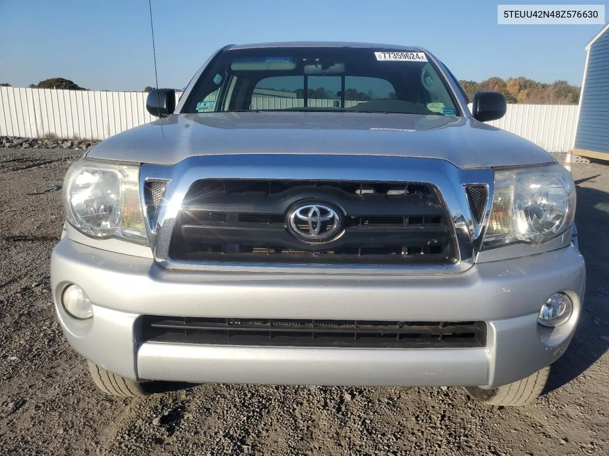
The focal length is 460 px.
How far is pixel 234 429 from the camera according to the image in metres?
2.04

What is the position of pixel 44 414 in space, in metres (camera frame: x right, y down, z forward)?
(-1.21, 0.87, 2.12)

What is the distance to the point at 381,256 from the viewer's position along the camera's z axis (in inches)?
67.4

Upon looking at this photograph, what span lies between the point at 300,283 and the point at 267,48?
2263 mm

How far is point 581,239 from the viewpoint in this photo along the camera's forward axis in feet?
16.6

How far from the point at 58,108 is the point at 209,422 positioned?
71.9 ft

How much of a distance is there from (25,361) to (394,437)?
2033 millimetres

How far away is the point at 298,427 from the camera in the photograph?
207 centimetres

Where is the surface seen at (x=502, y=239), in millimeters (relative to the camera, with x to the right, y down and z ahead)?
(735, 42, 1698)

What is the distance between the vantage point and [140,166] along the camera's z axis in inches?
67.6

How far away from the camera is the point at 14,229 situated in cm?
518

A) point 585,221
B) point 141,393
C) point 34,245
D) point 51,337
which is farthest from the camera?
point 585,221

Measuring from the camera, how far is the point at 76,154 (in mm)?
13000

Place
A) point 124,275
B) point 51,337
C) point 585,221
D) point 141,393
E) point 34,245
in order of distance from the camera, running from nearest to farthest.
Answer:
point 124,275 → point 141,393 → point 51,337 → point 34,245 → point 585,221

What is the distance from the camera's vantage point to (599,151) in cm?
1261

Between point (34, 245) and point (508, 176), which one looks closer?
point (508, 176)

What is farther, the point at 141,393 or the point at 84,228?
the point at 141,393

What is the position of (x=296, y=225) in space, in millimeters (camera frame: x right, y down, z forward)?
(-30, -8, 1667)

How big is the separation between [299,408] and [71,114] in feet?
71.1

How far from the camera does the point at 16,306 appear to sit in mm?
3201

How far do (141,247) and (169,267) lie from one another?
14 centimetres

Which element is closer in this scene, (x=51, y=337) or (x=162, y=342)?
(x=162, y=342)

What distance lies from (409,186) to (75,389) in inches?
76.3
